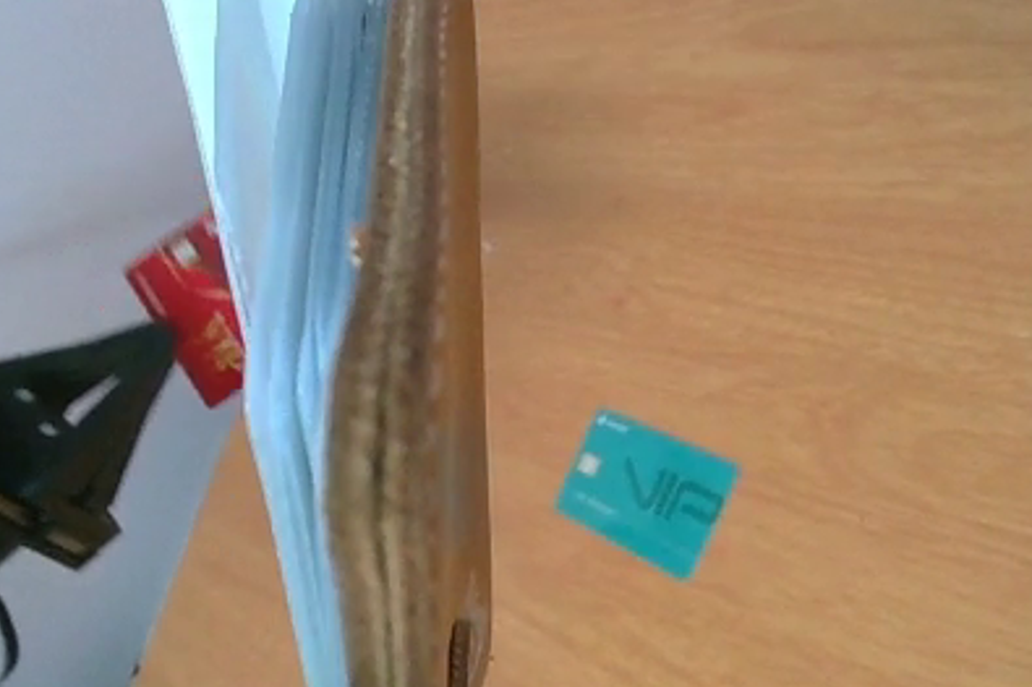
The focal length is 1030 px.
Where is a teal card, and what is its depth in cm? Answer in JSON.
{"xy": [649, 489], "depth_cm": 45.4}
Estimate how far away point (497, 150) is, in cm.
60.1
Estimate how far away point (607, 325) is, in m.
0.500
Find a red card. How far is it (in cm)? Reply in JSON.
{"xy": [178, 280], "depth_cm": 43.1}
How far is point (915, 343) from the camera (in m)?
0.383
